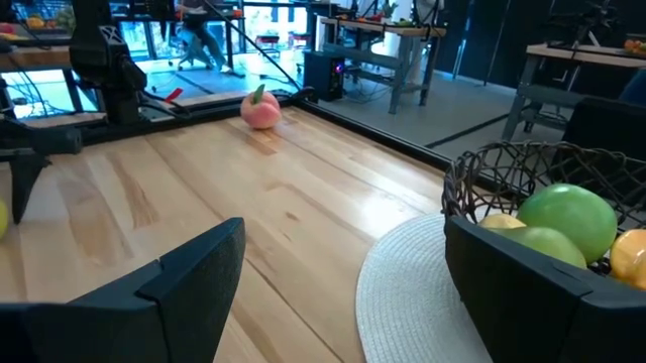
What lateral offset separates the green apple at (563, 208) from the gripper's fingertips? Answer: right by 9 inches
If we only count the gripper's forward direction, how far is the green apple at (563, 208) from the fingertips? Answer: roughly 7 inches
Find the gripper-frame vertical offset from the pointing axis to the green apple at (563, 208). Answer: down by 3 inches
